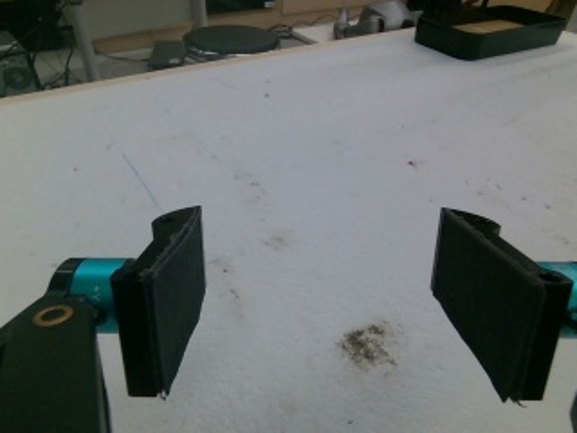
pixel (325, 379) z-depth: 0.155 metres
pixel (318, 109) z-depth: 0.348 metres
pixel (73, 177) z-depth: 0.252 metres
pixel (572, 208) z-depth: 0.250 metres
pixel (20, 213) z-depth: 0.222 metres
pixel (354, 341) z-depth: 0.169 metres
